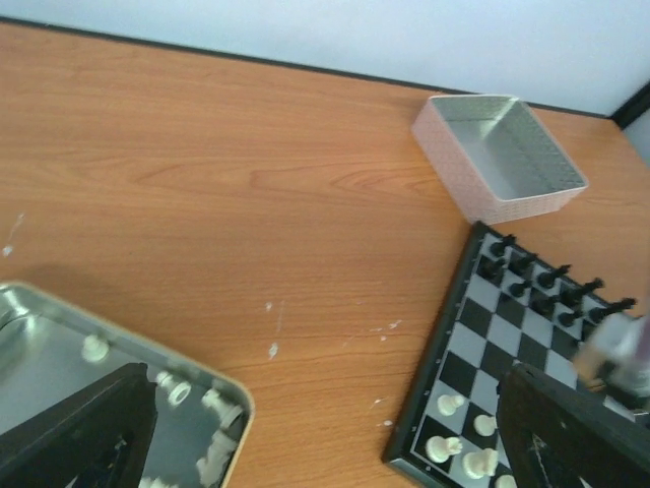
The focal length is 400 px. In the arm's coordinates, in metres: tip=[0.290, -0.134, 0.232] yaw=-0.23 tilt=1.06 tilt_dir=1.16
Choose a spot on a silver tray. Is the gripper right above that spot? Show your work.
Silver tray: pixel (44, 329)
Where the gripper would land: (239, 463)
Offset right in the picture ≈ -0.141 m
Offset up in the picture ≈ 0.083 m
Picture right, in the arm's axes = (cos(yaw), sin(yaw)) = (cos(-0.23), sin(-0.23)) = (0.974, -0.228)
Picture up, in the arm's axes = (-sin(yaw), cos(yaw)) = (0.228, 0.974)
Move = offset right · picture right + offset up · picture up = -0.141 · (0.974, -0.228) + 0.083 · (0.228, 0.974) = (-0.118, 0.113) m
New position = tip + move = (0.290, -0.134) + (-0.118, 0.113) = (0.172, -0.021) m
Length of the move = √((-0.118)² + 0.113²) = 0.163 m
Lined up (within 0.02 m)? 0.163 ≥ 0.02, so no
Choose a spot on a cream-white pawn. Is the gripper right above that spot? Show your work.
Cream-white pawn: pixel (439, 447)
Where the gripper would land: (239, 463)
Offset right in the picture ≈ 0.151 m
Offset up in the picture ≈ 0.018 m
Picture right, in the arm's axes = (cos(yaw), sin(yaw)) = (cos(-0.23), sin(-0.23)) = (0.974, -0.228)
Picture up, in the arm's axes = (-sin(yaw), cos(yaw)) = (0.228, 0.974)
Move = offset right · picture right + offset up · picture up = 0.151 · (0.974, -0.228) + 0.018 · (0.228, 0.974) = (0.151, -0.017) m
New position = tip + move = (0.290, -0.134) + (0.151, -0.017) = (0.441, -0.151) m
Length of the move = √(0.151² + (-0.017)²) = 0.152 m
Lined up (within 0.02 m)? 0.152 ≥ 0.02, so no
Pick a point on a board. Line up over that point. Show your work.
Board: pixel (489, 329)
Where the gripper would land: (239, 463)
Offset right in the picture ≈ 0.226 m
Offset up in the picture ≈ 0.123 m
Picture right, in the arm's axes = (cos(yaw), sin(yaw)) = (cos(-0.23), sin(-0.23)) = (0.974, -0.228)
Picture up, in the arm's axes = (-sin(yaw), cos(yaw)) = (0.228, 0.974)
Move = offset right · picture right + offset up · picture up = 0.226 · (0.974, -0.228) + 0.123 · (0.228, 0.974) = (0.248, 0.068) m
New position = tip + move = (0.290, -0.134) + (0.248, 0.068) = (0.538, -0.066) m
Length of the move = √(0.248² + 0.068²) = 0.257 m
Lined up to begin with (within 0.02 m)? 0.257 ≥ 0.02, so no
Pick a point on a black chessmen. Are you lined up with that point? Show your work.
Black chessmen: pixel (546, 279)
Where the gripper would land: (239, 463)
Offset right in the picture ≈ 0.309 m
Offset up in the picture ≈ 0.186 m
Picture right, in the arm's axes = (cos(yaw), sin(yaw)) = (cos(-0.23), sin(-0.23)) = (0.974, -0.228)
Picture up, in the arm's axes = (-sin(yaw), cos(yaw)) = (0.228, 0.974)
Move = offset right · picture right + offset up · picture up = 0.309 · (0.974, -0.228) + 0.186 · (0.228, 0.974) = (0.343, 0.111) m
New position = tip + move = (0.290, -0.134) + (0.343, 0.111) = (0.633, -0.023) m
Length of the move = √(0.343² + 0.111²) = 0.361 m
Lined up (within 0.02 m)? 0.361 ≥ 0.02, so no
